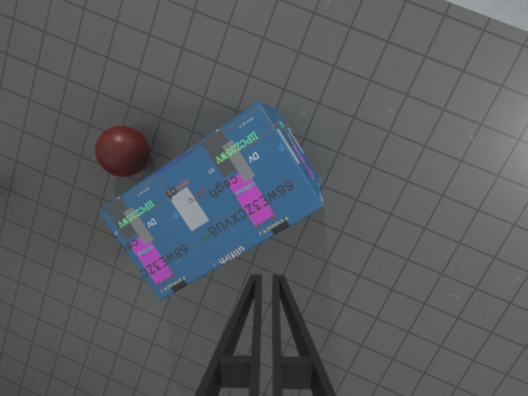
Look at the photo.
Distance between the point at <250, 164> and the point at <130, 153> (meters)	0.123 metres
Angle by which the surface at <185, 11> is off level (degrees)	0°
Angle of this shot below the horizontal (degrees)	76°
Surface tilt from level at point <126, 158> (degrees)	37°
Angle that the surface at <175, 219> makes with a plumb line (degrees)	90°
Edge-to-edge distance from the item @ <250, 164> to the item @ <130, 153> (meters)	0.018 metres
